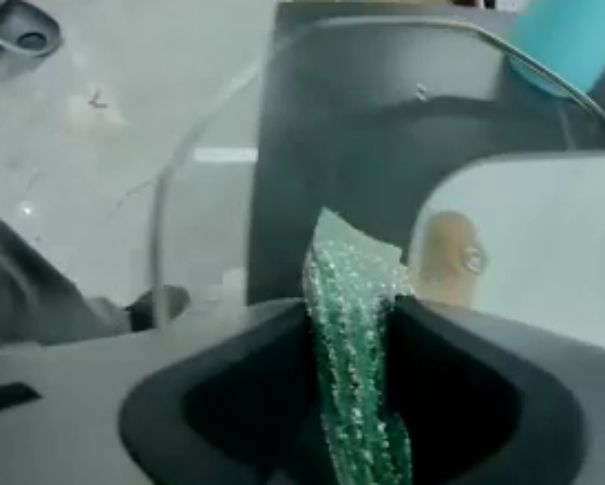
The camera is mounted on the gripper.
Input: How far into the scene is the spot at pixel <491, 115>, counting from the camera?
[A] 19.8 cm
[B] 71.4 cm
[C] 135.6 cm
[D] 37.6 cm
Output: [A]
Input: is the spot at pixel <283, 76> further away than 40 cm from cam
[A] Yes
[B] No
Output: [B]
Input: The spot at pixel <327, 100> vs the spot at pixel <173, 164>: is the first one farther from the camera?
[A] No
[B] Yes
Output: [A]
